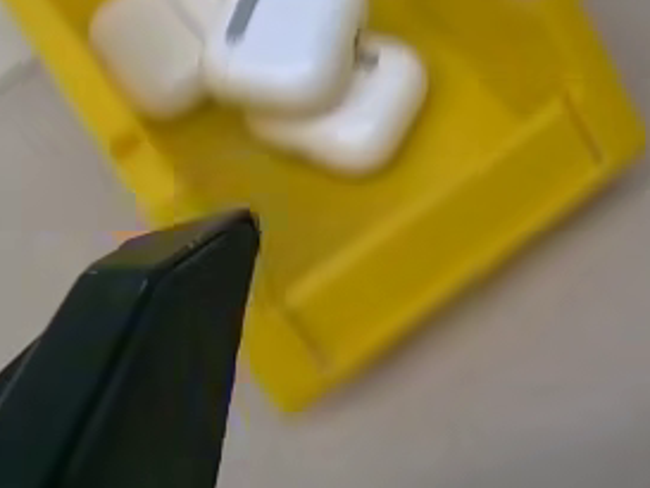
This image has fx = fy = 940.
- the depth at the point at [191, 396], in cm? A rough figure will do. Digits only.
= 9
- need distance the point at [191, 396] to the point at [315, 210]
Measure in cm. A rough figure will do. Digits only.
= 19
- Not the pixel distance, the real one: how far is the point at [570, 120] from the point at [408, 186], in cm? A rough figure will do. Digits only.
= 6
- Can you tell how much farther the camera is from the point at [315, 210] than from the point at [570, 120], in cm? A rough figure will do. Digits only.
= 5
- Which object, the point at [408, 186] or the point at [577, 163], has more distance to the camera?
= point at [408, 186]
